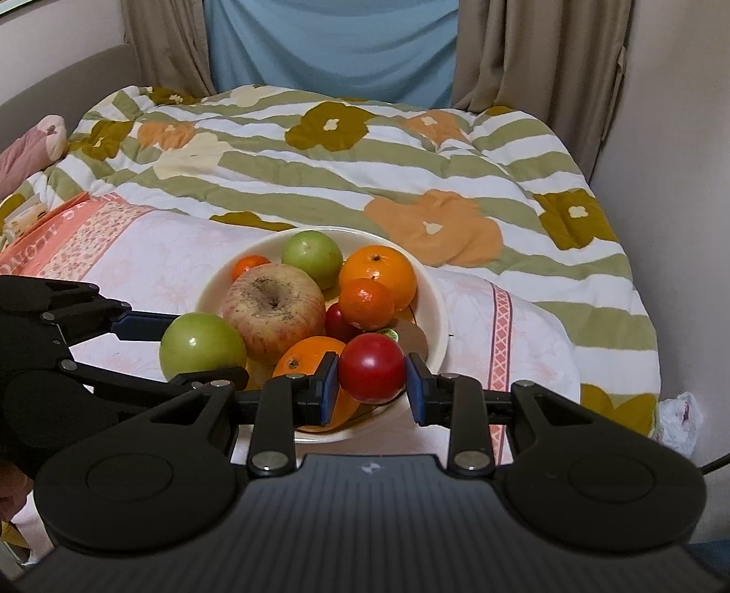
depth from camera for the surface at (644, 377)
around 41.3cm
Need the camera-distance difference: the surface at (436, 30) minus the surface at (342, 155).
around 24.6cm
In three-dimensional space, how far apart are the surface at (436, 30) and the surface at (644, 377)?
around 137.5cm
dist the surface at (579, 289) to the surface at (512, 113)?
around 68.7cm
